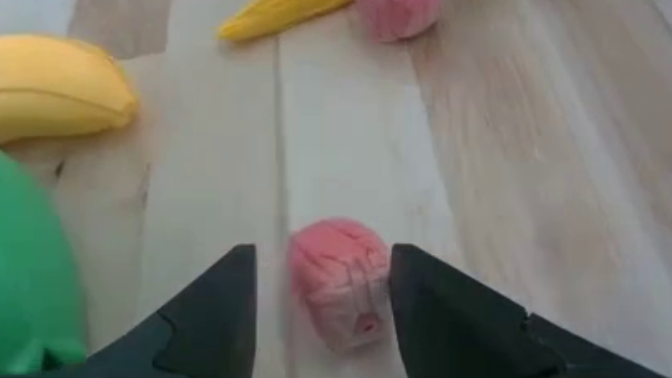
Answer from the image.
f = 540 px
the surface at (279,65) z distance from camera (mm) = 186
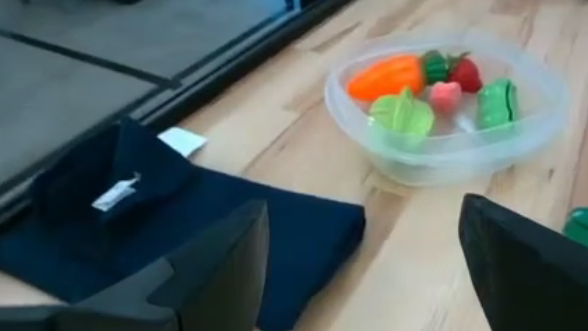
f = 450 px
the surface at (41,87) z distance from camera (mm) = 2274
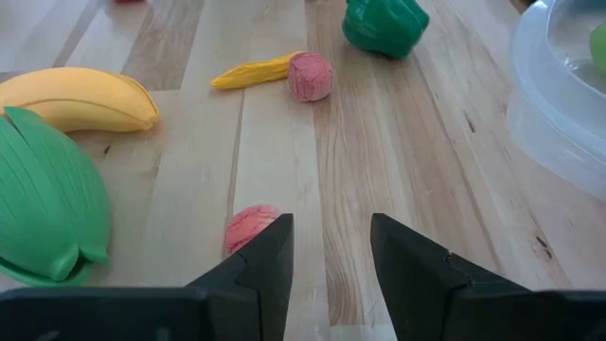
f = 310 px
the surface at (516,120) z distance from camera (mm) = 169
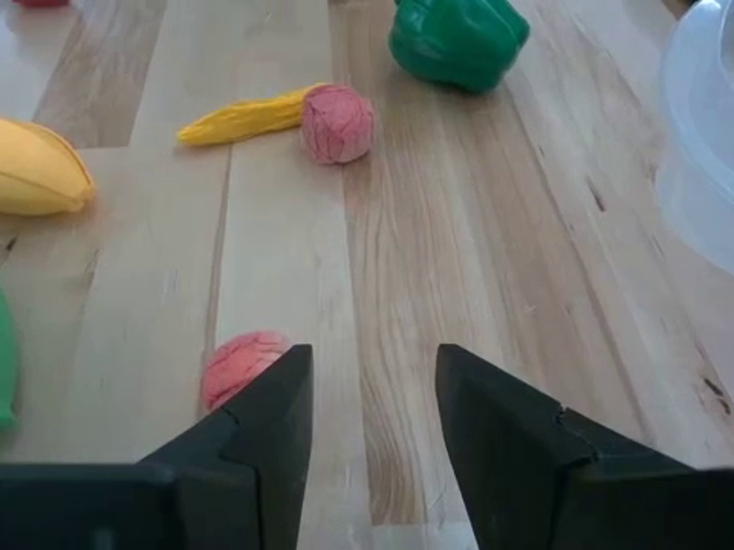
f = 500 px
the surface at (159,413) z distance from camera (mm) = 138
